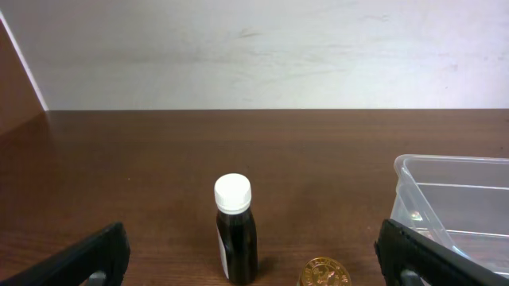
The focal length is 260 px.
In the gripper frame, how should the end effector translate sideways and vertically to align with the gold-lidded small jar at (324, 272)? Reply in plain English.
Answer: The in-plane displacement from the gripper axis to the gold-lidded small jar at (324, 272) amounts to 56 mm to the right and 111 mm down.
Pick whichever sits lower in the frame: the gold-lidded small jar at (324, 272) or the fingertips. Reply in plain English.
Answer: The gold-lidded small jar at (324, 272) is lower in the frame.
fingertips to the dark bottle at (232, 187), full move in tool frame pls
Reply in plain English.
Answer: The fingertips will meet the dark bottle at (232, 187) after a gripper-frame move of 18 mm to the left, 51 mm down and 100 mm forward.
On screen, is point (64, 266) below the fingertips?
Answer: Yes.
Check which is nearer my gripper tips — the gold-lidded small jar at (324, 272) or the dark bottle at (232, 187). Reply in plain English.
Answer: Between the gold-lidded small jar at (324, 272) and the dark bottle at (232, 187), the closer to the fingers is the dark bottle.
